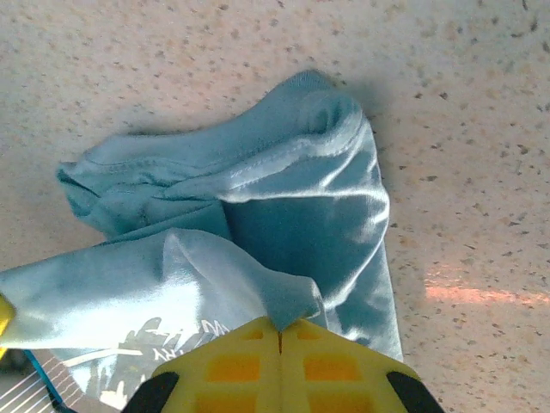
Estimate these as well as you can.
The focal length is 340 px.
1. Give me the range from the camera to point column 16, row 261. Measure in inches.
15.9 inches
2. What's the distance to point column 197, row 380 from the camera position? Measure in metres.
0.061 metres
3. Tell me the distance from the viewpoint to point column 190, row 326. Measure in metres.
0.177 metres
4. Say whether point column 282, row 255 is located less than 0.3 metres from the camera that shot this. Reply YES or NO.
YES
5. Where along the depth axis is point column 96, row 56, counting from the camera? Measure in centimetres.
19.2 centimetres
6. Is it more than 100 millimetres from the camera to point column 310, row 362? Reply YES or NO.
NO
